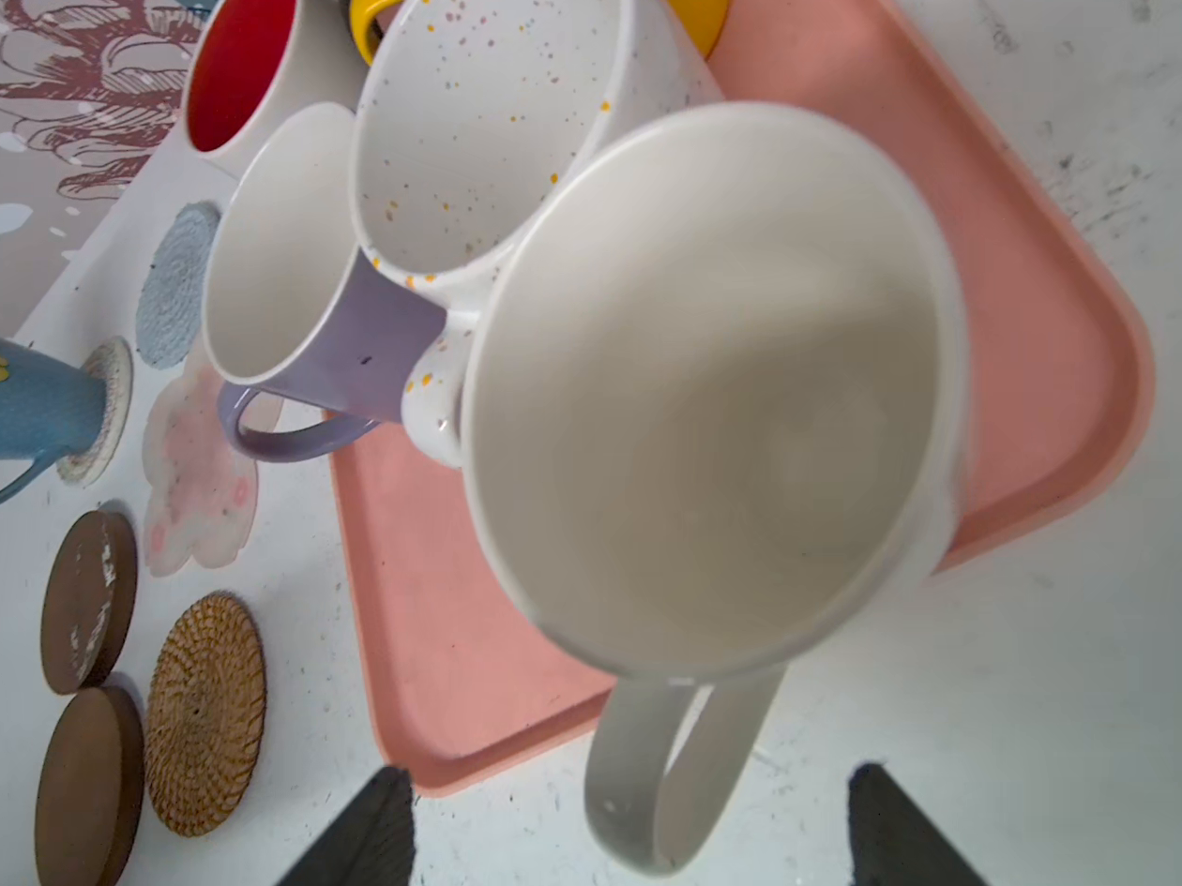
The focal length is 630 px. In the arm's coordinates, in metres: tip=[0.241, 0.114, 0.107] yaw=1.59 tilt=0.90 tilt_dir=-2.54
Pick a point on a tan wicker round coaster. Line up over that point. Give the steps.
Tan wicker round coaster: at (204, 704)
Spot straight below the gripper: (824, 708)
Error right in the image ≈ -0.312 m
Error up in the image ≈ -0.020 m
Image right, in the arm's axes = (cos(yaw), sin(yaw)) = (cos(1.59), sin(1.59)) = (-0.019, 1.000)
Image up, in the arm's axes = (-sin(yaw), cos(yaw)) = (-1.000, -0.019)
Move = error right × image right + error up × image up = -0.312 × (-0.019, 1.000) + (-0.020) × (-1.000, -0.019) = (0.026, -0.312) m
New position = tip + move = (0.241, 0.114) + (0.026, -0.312) = (0.267, -0.198) m
Length of the move = √(0.026² + (-0.312)²) = 0.313 m
Lined up to begin with (within 0.02 m)? 0.313 ≥ 0.02, so no
